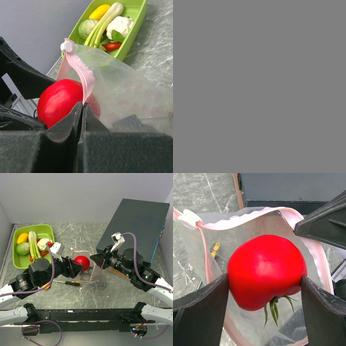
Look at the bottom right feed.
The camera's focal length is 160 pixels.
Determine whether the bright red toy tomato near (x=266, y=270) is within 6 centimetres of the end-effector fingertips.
yes
